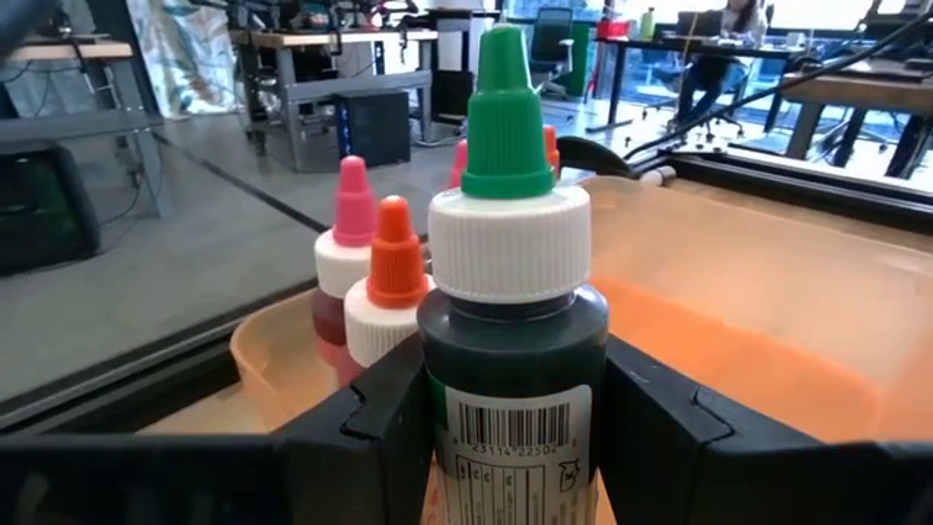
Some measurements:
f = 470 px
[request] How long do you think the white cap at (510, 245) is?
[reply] Estimated 2.6 cm.
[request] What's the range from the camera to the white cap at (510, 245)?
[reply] The depth is 7.0 cm.
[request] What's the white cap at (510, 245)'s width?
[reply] That'd be about 1.5 cm.
